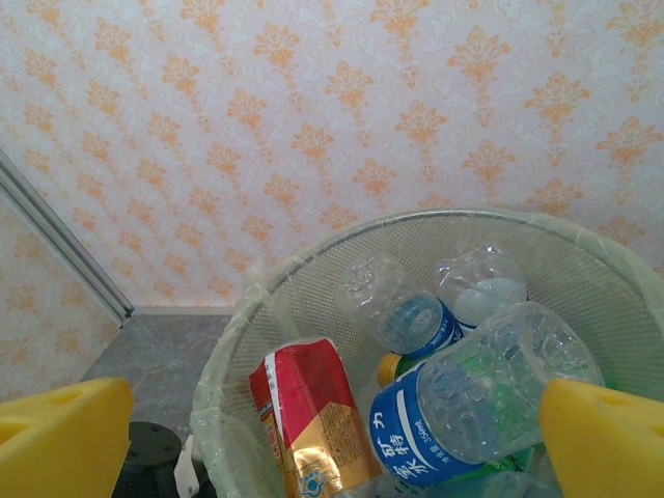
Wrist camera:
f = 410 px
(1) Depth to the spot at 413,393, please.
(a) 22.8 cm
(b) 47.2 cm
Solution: (a)
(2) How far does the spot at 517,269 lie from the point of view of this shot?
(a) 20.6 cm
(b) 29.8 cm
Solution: (b)
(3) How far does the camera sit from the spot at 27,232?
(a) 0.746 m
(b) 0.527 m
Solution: (a)
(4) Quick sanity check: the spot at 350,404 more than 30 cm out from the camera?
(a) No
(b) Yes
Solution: (a)
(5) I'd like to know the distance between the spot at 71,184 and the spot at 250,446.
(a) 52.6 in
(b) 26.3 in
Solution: (b)
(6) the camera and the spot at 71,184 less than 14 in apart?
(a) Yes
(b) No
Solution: (b)
